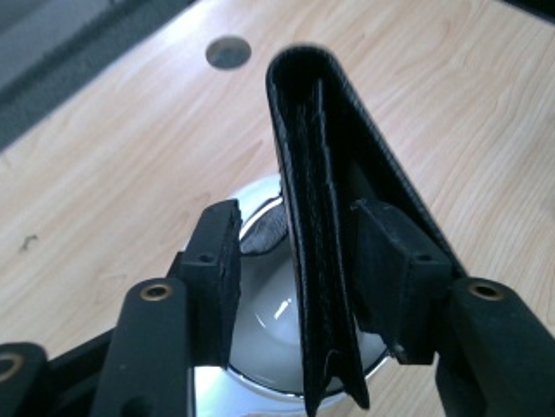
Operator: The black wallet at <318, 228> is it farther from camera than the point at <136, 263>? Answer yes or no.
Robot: No
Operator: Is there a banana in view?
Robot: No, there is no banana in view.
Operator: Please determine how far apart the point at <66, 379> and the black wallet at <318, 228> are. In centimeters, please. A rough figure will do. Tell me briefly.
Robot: It comes to 6 cm.
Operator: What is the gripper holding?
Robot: The gripper is holding a black, folded item that looks like a leather wallet.
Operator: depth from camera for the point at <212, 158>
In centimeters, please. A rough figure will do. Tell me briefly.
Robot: Roughly 34 cm from the viewpoint.
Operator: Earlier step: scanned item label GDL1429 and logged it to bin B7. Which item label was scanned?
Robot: The scanned item label was GDL1429.
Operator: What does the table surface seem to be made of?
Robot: Light wood or wood-effect laminate.
